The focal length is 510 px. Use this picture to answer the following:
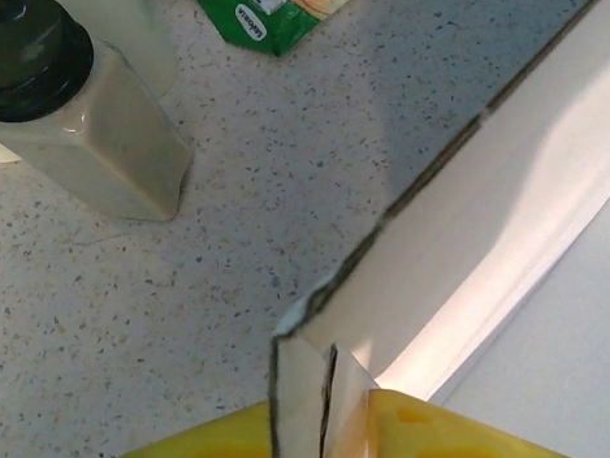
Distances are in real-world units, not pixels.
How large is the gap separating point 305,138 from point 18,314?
6.35 inches

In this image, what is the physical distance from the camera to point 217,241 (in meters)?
0.25

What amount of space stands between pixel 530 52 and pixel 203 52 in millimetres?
177

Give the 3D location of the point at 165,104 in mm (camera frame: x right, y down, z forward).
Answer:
(-75, -67, 279)

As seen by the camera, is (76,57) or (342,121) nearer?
(76,57)

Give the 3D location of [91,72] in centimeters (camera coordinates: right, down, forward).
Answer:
(-7.3, -5.4, 17.8)

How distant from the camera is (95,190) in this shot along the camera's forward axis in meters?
0.22

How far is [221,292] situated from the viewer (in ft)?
0.78

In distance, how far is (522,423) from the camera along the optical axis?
0.20 m

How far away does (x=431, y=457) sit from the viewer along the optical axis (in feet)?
0.23

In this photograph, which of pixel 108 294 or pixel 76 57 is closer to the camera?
pixel 76 57

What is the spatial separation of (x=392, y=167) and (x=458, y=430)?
0.606 ft

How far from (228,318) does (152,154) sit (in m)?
0.08

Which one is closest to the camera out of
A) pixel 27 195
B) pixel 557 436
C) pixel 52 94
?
pixel 52 94

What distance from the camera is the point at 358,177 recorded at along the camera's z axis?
24.6 centimetres

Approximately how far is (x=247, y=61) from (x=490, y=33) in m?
0.13

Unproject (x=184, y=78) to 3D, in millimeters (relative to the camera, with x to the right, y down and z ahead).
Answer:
(-66, -83, 283)

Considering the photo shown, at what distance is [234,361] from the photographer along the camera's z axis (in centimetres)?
22.4

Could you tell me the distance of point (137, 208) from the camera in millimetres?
236

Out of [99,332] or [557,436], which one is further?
[99,332]

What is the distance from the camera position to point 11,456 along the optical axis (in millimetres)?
225

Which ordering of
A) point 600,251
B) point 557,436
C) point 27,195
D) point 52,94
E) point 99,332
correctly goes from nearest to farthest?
point 52,94, point 557,436, point 600,251, point 99,332, point 27,195

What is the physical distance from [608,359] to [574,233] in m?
0.05
